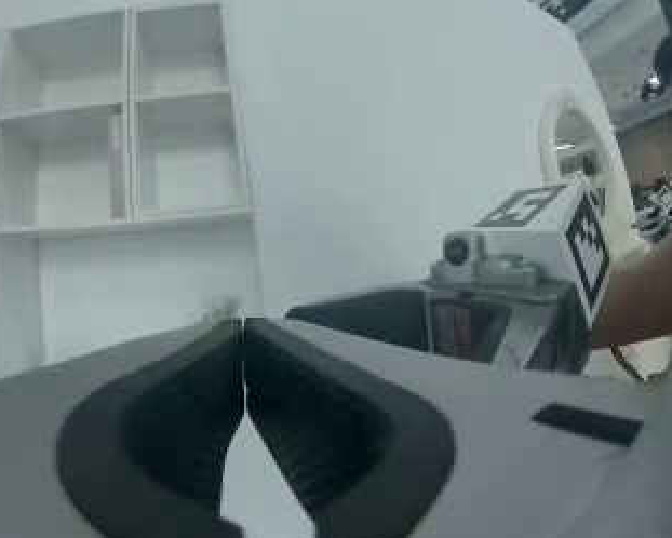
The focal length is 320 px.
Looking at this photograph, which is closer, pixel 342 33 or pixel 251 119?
pixel 251 119

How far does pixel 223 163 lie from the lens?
3.084ft

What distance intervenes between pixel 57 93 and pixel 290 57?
87.2 centimetres

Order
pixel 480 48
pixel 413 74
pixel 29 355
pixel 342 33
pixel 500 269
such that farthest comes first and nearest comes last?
1. pixel 480 48
2. pixel 413 74
3. pixel 342 33
4. pixel 29 355
5. pixel 500 269

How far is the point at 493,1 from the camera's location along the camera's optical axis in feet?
4.502

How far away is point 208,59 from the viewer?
89.4 centimetres

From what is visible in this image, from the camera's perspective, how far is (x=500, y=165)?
51.74 inches

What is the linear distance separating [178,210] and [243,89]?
55.9 centimetres

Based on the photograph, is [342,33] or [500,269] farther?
[342,33]

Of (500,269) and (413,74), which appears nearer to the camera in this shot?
(500,269)

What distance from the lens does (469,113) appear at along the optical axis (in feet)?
4.156

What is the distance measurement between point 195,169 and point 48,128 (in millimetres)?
479

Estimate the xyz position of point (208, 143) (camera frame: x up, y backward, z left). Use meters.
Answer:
(0.387, -0.919, 0.392)

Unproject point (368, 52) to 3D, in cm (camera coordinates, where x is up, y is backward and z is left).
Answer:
(81.0, -110.9, -17.2)

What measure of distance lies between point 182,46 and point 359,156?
72.8cm

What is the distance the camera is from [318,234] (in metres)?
1.056

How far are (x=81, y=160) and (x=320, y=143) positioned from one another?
31.87 inches

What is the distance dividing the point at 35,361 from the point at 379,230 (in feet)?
3.792

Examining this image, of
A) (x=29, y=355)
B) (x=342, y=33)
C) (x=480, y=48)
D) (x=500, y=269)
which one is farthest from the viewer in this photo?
(x=480, y=48)

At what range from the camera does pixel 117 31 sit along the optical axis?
655mm

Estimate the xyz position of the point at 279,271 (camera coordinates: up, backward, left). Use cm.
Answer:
(-1.0, -101.9, 16.9)

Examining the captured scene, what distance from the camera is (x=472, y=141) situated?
4.149ft

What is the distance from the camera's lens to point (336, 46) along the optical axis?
3.490 feet
